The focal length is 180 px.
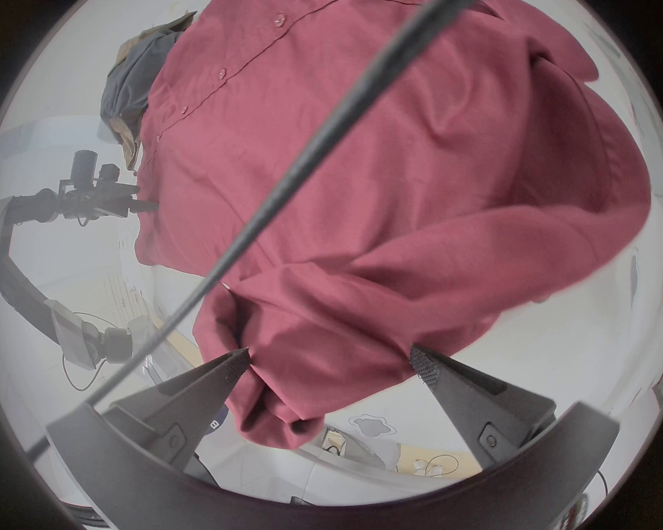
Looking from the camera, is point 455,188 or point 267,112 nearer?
point 455,188

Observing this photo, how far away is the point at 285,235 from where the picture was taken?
0.369 feet

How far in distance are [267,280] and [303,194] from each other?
0.056 m

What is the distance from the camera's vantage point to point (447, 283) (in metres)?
0.082

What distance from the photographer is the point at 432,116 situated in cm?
6.5

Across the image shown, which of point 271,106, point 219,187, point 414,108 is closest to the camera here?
point 414,108

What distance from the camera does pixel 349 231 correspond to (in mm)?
99

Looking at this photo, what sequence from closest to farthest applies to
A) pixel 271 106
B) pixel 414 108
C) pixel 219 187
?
pixel 414 108
pixel 271 106
pixel 219 187

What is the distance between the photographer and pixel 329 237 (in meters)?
0.103

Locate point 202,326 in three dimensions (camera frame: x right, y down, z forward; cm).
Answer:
(-9.0, 4.3, 10.5)

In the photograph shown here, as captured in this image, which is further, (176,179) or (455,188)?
(176,179)

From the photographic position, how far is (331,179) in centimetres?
9.1

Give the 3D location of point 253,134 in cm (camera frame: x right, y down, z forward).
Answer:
(-5.6, -9.4, 10.7)

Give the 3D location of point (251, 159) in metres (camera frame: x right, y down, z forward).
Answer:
(-0.057, -0.076, 0.111)

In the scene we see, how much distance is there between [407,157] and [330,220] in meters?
0.052

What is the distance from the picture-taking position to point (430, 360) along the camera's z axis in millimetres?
71

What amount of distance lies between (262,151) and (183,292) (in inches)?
9.08

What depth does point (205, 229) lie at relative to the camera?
5.90 inches

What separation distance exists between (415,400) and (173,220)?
0.315 metres

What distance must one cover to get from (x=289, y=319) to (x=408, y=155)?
0.357 ft

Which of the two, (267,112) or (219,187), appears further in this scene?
(219,187)

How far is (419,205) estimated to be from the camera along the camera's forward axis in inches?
3.25
